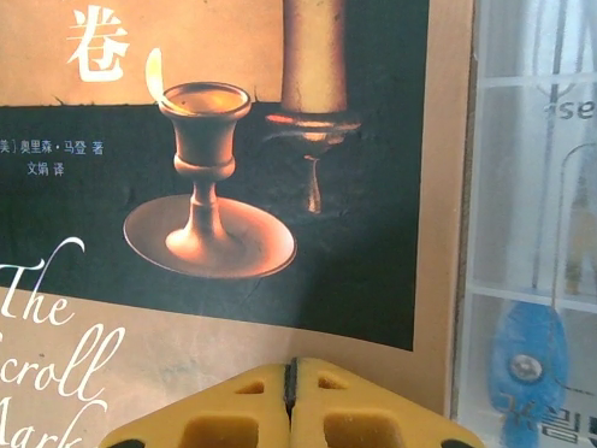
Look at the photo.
Checking: how far is the spot at pixel [417, 355] from my camera right now? A rough figure will do.
Approximately 0.08 m

Tell me how far it is between the spot at pixel [323, 263] and the spot at pixel [417, 355]. A rough figure will do.
Approximately 0.02 m

whether the spot at pixel [374, 426] is farther from the viewer than the spot at pixel [142, 180]
No

please estimate depth for the spot at pixel [125, 53]
A rough figure will do.
Approximately 0.10 m

Give an estimate of the distance between the spot at pixel [125, 53] and the spot at pixel [344, 259]. A rough figure will do.
Approximately 0.06 m

what is distance of the spot at pixel [344, 259] to the camera
A rough figure will do.
Approximately 0.09 m

